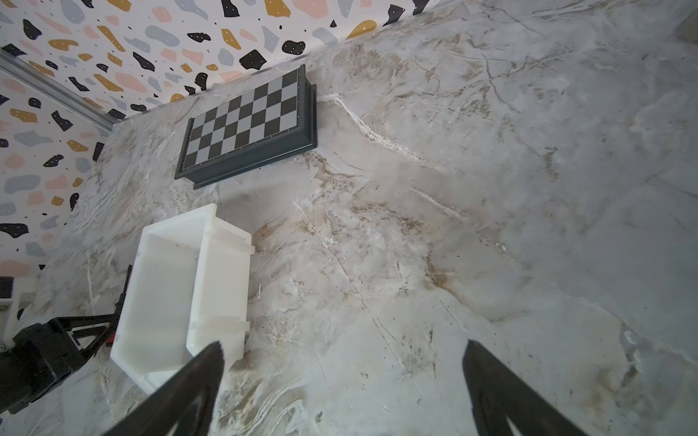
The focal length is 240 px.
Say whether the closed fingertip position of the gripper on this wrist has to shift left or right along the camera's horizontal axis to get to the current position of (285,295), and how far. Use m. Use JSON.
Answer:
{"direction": "left", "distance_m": 0.069}

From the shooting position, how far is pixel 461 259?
235 millimetres

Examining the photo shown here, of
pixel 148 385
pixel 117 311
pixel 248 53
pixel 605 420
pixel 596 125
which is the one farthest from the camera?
pixel 248 53

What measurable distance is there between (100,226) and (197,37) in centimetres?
41.8

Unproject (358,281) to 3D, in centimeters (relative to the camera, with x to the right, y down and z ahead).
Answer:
(1.6, 6.6, 26.5)

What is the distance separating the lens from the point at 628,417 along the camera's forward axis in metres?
0.163

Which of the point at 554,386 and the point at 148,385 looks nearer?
the point at 554,386

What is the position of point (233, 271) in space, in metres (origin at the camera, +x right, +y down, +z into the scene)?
(-0.131, 0.062, 0.292)

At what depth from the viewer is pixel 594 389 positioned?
0.173 meters

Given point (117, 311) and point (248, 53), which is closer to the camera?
point (117, 311)

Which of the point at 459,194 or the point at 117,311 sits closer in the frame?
the point at 459,194

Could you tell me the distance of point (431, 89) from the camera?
0.317 meters

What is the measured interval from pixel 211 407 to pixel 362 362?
17.7cm

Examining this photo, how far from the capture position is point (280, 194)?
35.4cm

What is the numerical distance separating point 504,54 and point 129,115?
90.2 cm

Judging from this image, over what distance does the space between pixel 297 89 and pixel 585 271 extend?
38.1 centimetres

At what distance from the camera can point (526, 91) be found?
0.879 feet

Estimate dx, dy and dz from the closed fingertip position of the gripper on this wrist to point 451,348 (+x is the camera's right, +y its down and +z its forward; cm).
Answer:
(9.5, 5.7, 11.8)

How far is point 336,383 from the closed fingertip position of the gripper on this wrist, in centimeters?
17.6

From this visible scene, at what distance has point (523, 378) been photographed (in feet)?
0.619

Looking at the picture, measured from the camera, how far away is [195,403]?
0.078 metres

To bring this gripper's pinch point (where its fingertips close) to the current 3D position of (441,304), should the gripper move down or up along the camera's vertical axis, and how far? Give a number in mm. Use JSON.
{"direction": "down", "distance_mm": 27}

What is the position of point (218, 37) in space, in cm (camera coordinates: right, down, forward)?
(-24.4, -32.7, 47.7)

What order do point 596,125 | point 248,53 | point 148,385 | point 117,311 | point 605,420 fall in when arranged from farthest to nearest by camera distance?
point 248,53 → point 117,311 → point 148,385 → point 596,125 → point 605,420

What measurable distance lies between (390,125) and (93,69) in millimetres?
714

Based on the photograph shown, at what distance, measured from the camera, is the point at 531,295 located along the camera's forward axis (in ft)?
0.671

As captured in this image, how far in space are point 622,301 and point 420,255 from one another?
5.84 inches
